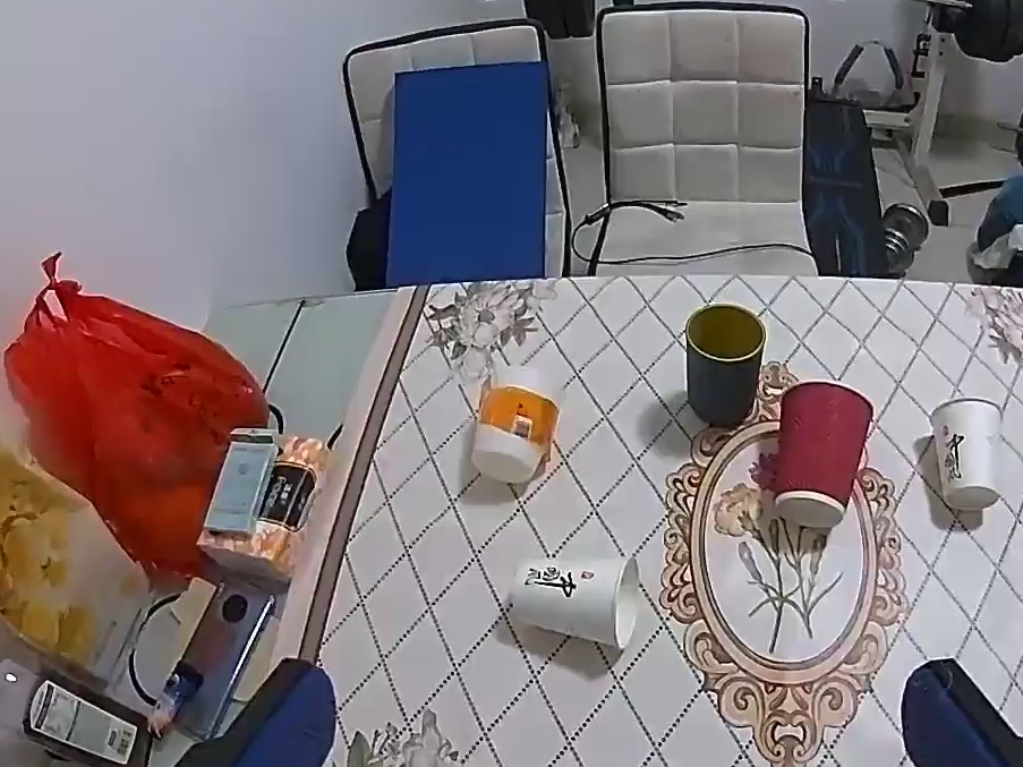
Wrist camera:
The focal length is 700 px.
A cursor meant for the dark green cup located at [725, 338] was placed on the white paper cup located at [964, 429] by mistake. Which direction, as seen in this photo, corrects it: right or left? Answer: Left.
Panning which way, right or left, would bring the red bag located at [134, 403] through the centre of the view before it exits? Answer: Left.
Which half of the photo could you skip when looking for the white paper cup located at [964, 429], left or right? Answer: Left.
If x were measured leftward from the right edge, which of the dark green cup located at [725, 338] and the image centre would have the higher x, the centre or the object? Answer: The centre.
